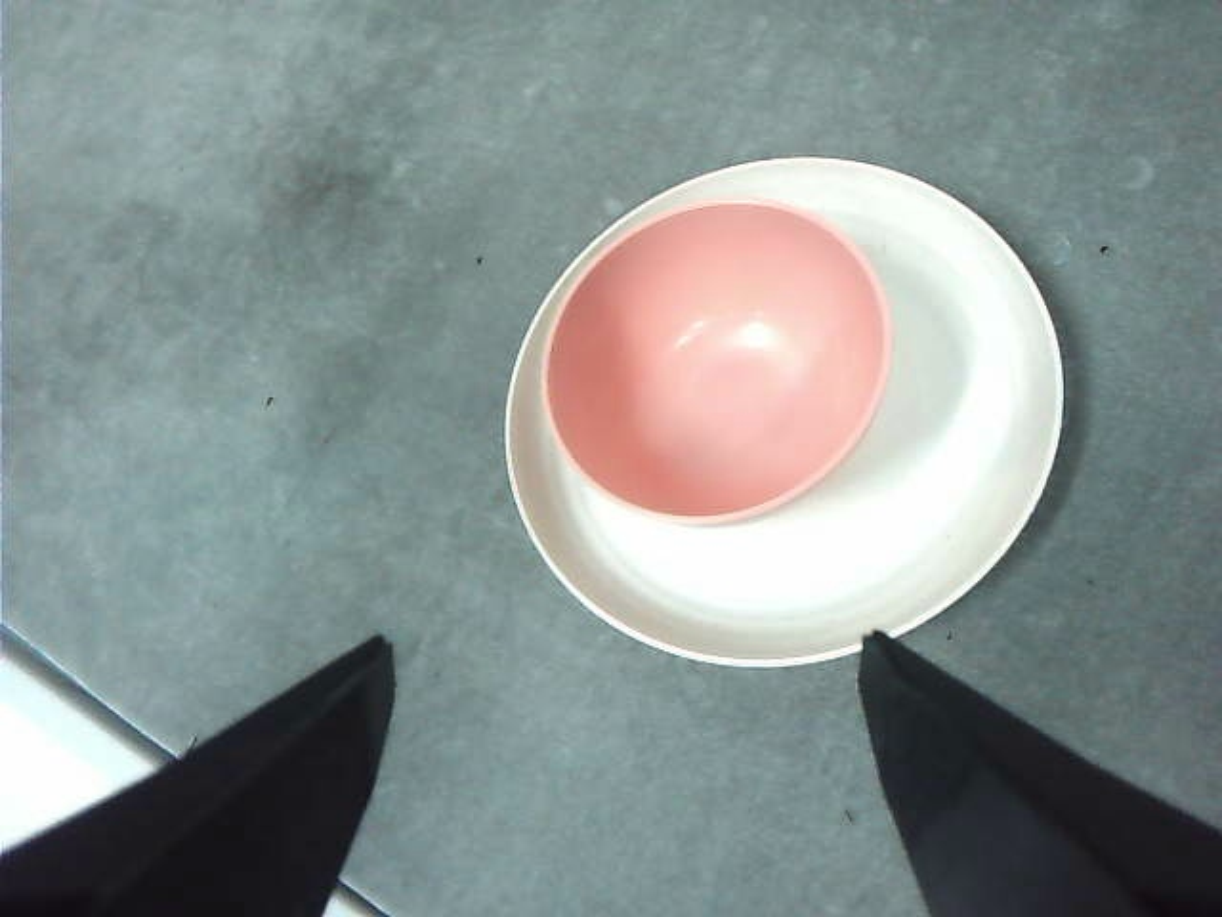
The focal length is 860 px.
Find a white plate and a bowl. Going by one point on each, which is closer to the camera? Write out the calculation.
White plate: at (902, 530), depth: about 30.5 cm
Bowl: at (718, 348), depth: about 35.6 cm
Depths: 30.5 < 35.6
Closer: white plate
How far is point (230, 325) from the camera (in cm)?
44.3
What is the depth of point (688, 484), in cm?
32.6
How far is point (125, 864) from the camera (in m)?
0.070
